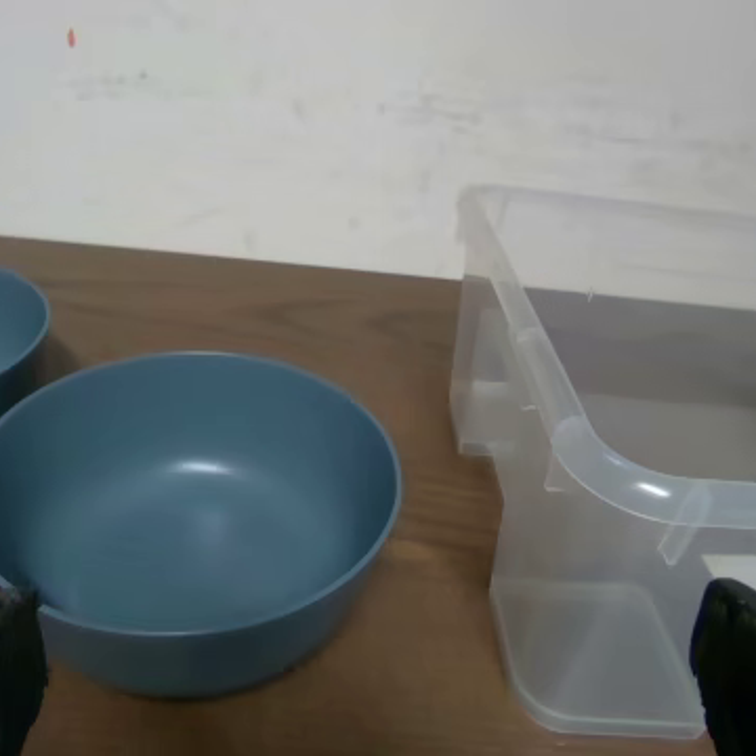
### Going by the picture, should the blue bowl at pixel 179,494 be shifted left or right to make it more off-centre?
Left.

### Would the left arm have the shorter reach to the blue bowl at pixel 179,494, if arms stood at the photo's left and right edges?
Yes.

